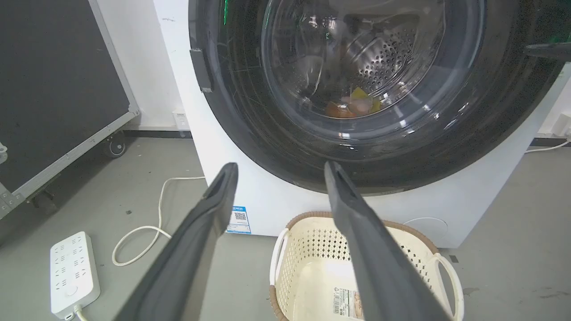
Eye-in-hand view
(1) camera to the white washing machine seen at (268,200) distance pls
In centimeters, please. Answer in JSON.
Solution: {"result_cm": 51.1}
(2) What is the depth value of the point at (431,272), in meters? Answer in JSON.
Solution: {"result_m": 0.396}
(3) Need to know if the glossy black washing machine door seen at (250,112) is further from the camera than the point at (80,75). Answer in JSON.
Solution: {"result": false}
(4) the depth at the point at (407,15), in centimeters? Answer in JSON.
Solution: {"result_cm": 30.4}
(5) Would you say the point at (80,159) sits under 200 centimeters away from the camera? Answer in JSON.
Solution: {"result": true}
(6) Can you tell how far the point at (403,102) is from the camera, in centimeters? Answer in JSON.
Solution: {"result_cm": 37.1}
